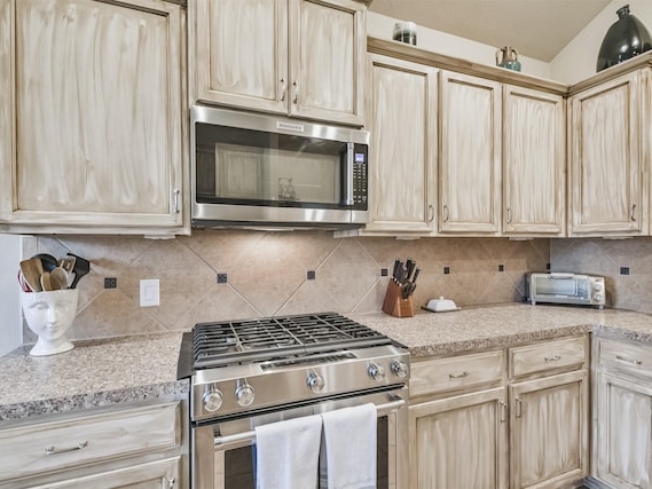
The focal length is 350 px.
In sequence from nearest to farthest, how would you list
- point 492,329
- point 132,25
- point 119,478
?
1. point 119,478
2. point 132,25
3. point 492,329

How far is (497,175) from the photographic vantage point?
208cm

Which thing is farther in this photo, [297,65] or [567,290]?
[567,290]

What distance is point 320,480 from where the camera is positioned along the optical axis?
1.23 m

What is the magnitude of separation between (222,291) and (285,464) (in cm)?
90

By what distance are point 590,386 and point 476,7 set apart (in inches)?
91.7

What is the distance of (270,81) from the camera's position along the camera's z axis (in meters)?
1.53

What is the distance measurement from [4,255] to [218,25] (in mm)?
1313

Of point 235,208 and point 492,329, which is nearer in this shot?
point 235,208

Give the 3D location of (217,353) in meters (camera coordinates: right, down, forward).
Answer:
(-0.40, 0.40, 1.29)

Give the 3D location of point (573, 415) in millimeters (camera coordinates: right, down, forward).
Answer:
(1261, 872, 1848)

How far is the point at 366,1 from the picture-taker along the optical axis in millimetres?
1704

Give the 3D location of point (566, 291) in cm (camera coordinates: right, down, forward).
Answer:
(154, 30, 233)

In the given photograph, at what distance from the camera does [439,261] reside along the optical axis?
7.66 feet

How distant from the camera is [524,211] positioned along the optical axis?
2.17 metres

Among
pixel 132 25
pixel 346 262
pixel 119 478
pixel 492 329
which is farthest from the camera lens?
pixel 346 262

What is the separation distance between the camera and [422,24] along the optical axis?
2.32 meters

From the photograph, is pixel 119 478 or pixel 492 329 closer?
pixel 119 478

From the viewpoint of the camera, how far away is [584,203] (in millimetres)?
2219

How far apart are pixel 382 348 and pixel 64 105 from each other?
1.50 m

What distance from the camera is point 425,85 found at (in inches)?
74.3

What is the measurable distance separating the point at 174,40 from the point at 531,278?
98.1 inches

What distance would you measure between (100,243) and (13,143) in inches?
20.3
